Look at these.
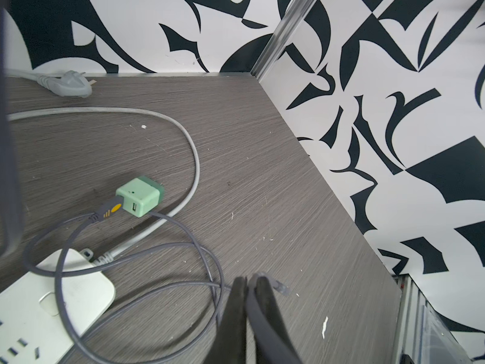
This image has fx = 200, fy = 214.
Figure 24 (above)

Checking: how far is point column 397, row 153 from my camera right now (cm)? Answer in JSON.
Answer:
{"value_cm": 50.5}
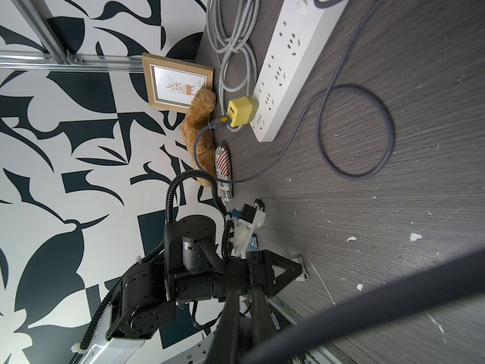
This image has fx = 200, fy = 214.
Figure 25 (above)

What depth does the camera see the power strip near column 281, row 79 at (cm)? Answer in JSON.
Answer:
{"value_cm": 28.8}
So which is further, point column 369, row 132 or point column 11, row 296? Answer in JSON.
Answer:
{"value": "point column 11, row 296"}
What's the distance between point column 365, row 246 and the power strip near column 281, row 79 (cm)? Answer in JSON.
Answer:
{"value_cm": 23.4}
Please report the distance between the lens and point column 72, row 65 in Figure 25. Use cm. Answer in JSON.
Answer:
{"value_cm": 62.6}
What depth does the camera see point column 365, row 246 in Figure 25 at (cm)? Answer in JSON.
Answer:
{"value_cm": 24.5}
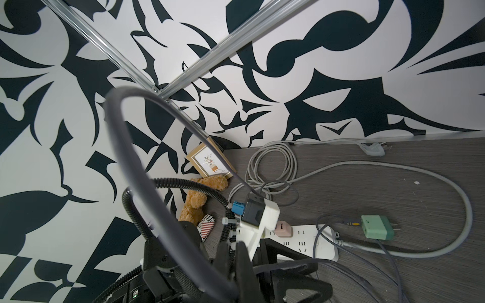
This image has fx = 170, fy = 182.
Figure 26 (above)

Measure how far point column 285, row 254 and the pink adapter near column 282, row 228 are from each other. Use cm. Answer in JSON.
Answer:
{"value_cm": 19.6}
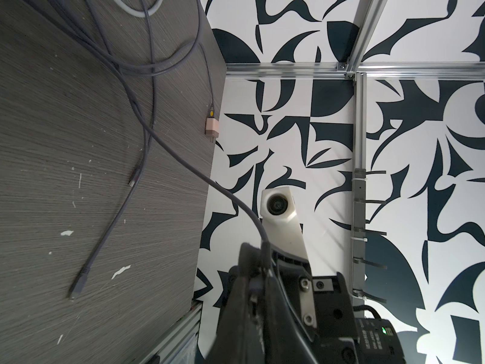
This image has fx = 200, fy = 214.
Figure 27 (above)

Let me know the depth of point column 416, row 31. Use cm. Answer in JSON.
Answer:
{"value_cm": 49.8}
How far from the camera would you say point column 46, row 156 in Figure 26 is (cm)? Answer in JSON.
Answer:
{"value_cm": 51.0}
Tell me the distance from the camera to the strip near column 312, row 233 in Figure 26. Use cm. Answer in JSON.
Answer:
{"value_cm": 42.3}
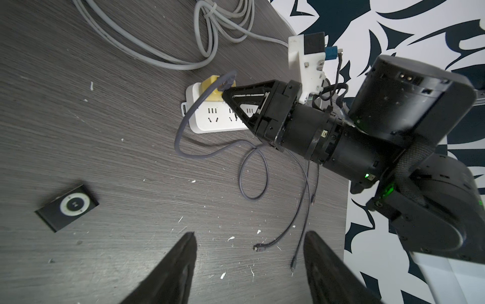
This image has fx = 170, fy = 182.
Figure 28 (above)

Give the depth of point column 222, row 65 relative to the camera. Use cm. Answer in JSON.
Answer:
{"value_cm": 32.9}
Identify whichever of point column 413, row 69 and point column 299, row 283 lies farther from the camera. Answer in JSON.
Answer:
{"value": "point column 299, row 283"}
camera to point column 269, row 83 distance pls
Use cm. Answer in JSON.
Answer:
{"value_cm": 20.5}
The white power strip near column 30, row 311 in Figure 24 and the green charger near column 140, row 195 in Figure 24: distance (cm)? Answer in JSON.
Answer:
{"value_cm": 12.8}
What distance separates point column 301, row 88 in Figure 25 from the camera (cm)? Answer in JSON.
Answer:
{"value_cm": 28.8}
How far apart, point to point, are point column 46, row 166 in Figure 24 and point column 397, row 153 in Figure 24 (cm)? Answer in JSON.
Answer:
{"value_cm": 68.7}
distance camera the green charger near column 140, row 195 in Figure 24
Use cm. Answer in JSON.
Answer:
{"value_cm": 25.4}
